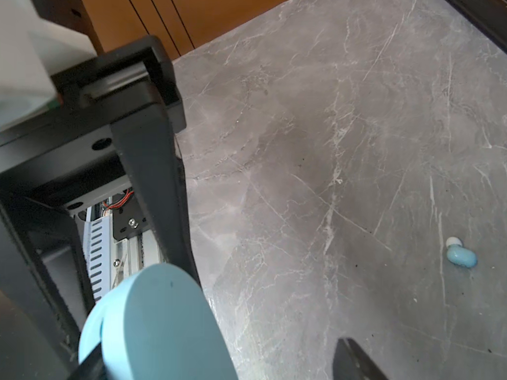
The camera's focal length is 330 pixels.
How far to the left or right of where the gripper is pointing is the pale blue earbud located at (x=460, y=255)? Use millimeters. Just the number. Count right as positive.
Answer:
208
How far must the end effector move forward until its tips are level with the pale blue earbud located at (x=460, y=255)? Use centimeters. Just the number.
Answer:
16.0
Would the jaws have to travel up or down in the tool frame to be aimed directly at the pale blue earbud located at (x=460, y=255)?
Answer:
down
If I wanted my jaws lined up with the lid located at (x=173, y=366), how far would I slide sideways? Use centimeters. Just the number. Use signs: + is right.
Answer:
-1.3
